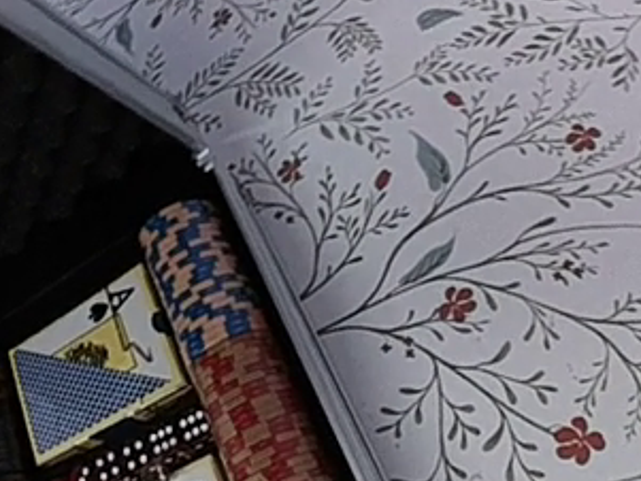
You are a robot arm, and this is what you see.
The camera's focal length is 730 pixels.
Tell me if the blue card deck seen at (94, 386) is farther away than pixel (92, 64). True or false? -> true
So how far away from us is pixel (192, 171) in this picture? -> about 0.324 meters
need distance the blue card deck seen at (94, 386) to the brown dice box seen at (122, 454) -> about 0.035 meters
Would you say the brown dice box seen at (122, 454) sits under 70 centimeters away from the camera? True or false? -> true
